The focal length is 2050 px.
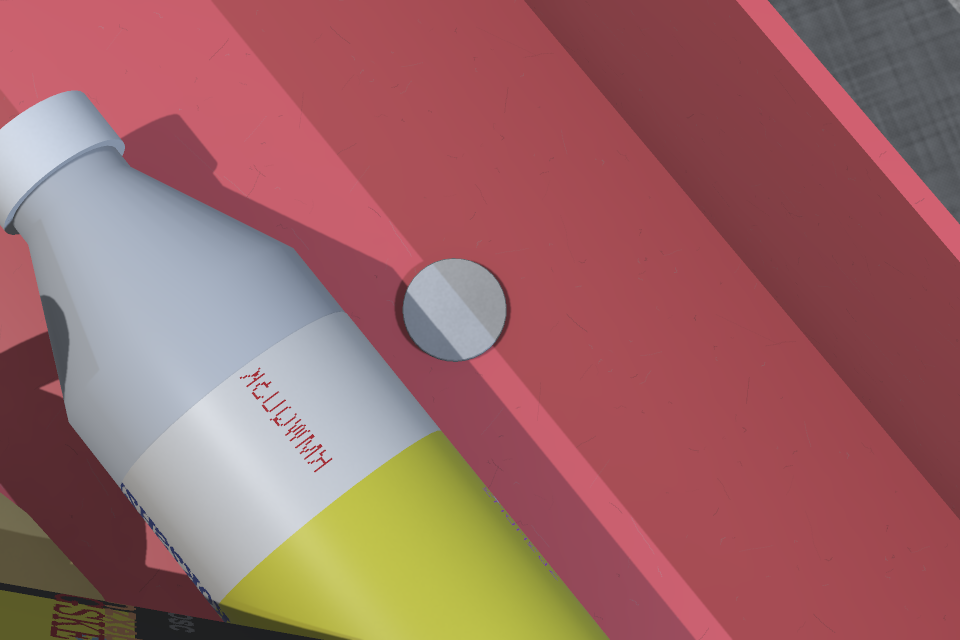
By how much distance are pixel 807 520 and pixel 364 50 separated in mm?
141

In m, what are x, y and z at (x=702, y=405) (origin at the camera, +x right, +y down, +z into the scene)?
(0.048, 0.018, 0.440)

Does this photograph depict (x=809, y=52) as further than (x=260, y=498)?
No

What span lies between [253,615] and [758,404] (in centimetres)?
12.2

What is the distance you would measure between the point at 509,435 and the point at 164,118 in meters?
0.103

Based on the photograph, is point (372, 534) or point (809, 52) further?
point (372, 534)

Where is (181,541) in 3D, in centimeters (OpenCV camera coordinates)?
(-5.7, 4.2, 39.1)

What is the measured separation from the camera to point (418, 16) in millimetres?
453

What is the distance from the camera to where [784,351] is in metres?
0.442

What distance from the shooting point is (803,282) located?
0.415 meters

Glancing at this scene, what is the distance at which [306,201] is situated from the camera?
446 millimetres

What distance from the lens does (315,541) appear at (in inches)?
14.89

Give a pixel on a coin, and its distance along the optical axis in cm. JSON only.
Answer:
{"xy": [454, 309], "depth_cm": 44.1}

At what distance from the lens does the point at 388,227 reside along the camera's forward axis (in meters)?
0.445

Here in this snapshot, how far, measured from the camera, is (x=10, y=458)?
0.436 meters

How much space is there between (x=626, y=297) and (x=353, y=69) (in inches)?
3.09

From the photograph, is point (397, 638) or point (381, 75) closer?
point (397, 638)

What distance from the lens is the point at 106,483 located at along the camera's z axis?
43.6 cm
